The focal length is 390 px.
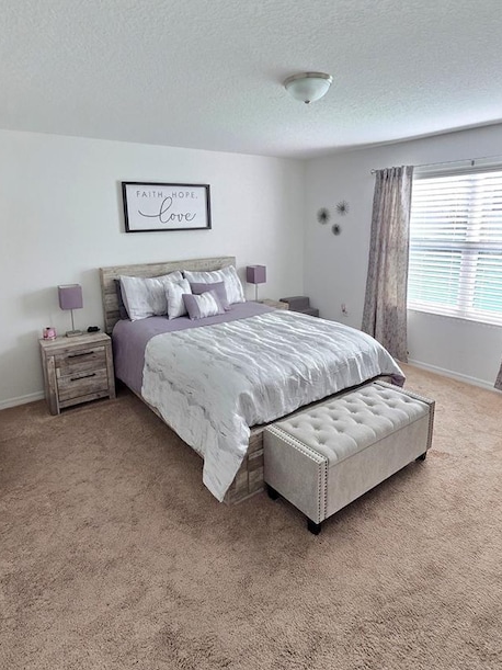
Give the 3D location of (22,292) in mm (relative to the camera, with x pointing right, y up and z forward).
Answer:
(-2032, 400, 3370)

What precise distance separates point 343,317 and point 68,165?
11.7 ft

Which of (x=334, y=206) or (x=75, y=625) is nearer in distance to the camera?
(x=75, y=625)

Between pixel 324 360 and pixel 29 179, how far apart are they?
291 centimetres

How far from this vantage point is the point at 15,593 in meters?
1.81

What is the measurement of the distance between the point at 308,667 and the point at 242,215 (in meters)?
4.13

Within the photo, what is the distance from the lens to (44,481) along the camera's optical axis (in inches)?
99.7

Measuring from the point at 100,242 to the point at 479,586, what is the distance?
3.68 metres

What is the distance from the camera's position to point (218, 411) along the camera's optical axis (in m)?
2.30

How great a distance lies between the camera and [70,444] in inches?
116

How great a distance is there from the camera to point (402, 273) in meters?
4.17

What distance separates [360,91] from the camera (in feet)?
7.48

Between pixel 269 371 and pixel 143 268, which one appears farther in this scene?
pixel 143 268

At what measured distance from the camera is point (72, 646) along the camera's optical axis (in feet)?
5.26

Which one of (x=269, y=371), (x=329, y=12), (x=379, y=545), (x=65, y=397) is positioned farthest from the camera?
(x=65, y=397)

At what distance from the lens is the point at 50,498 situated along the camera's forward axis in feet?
7.85

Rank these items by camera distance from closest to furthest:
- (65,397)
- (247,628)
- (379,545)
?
1. (247,628)
2. (379,545)
3. (65,397)

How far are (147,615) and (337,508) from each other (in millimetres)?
987

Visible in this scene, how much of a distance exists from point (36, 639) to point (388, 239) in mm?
4129

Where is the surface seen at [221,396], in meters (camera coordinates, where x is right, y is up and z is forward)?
(-0.17, -0.34, 2.33)

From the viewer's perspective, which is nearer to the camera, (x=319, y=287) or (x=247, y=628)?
(x=247, y=628)

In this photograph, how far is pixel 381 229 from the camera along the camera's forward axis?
4.21 metres

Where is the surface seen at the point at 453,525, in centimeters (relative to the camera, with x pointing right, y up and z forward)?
(105, -97, 217)
